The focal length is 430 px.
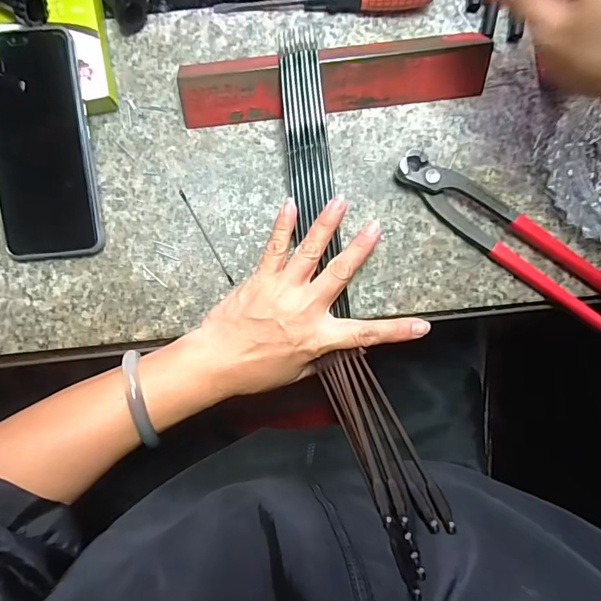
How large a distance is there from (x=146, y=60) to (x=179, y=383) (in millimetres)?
257

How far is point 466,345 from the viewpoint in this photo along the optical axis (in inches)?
19.55

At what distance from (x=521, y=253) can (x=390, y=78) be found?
0.167 m

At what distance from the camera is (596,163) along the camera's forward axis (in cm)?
35.1

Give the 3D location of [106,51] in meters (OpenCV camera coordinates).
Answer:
(-0.151, -0.192, 0.329)

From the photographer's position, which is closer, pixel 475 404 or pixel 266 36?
pixel 266 36

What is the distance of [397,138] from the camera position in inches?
13.84

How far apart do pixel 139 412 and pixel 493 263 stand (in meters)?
0.284

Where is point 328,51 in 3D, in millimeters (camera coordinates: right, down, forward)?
(20, -193, 348)

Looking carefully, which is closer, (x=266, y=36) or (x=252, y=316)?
(x=252, y=316)

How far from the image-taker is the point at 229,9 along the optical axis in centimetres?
34.8

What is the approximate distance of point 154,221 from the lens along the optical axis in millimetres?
331

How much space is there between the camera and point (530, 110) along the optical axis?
0.361 m

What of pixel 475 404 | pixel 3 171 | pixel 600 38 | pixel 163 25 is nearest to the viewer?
pixel 600 38

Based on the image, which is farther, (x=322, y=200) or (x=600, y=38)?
(x=322, y=200)

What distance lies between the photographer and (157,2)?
1.147 ft

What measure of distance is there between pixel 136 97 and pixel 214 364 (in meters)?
0.222

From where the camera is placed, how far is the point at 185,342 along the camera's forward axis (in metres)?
0.300

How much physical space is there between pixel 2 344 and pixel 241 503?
221mm

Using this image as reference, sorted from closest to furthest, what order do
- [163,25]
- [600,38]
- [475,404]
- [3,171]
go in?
[600,38]
[3,171]
[163,25]
[475,404]

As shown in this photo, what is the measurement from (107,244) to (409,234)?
235 mm

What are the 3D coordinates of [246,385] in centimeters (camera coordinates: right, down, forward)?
(-3.9, 6.0, 30.1)

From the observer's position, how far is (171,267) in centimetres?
33.0
